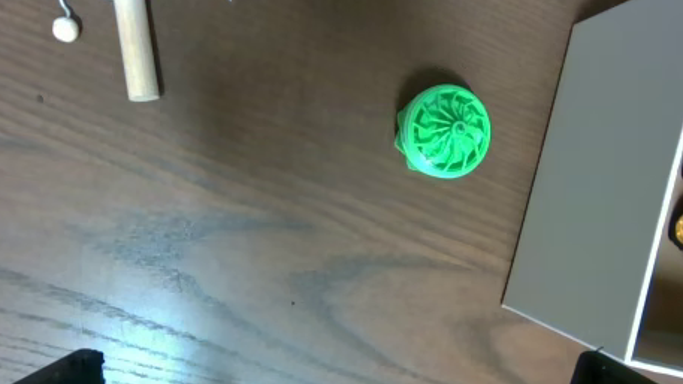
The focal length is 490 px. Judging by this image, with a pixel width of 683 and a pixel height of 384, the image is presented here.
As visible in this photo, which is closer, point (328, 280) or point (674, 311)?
point (328, 280)

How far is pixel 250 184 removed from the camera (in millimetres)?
271

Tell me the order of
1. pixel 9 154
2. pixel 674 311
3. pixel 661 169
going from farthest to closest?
pixel 674 311
pixel 9 154
pixel 661 169

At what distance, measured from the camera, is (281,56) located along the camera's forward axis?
0.895ft

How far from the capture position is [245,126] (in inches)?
10.60

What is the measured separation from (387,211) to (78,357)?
8.50 inches

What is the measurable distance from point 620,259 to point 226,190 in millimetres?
200

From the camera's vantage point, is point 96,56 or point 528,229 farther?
point 528,229

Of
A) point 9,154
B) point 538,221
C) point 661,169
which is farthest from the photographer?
point 538,221

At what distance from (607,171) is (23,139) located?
0.978 feet

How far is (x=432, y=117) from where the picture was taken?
0.874 feet

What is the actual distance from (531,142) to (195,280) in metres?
0.221

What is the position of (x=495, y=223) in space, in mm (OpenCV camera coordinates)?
(96, 20, 305)

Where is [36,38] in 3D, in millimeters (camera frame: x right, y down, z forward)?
(-155, -78, 244)

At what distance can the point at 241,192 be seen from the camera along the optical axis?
0.269 metres

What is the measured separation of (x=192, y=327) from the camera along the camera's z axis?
265 millimetres

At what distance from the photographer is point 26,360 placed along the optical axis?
0.809 feet

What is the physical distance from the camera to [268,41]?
0.271 meters

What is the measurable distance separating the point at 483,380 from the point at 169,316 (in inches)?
7.75

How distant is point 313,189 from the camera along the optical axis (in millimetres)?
279

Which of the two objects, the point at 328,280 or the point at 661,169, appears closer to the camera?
the point at 661,169

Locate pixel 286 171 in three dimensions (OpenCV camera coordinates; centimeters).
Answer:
(-3.1, -1.2, 27.5)

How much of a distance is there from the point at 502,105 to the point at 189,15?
19.2 centimetres
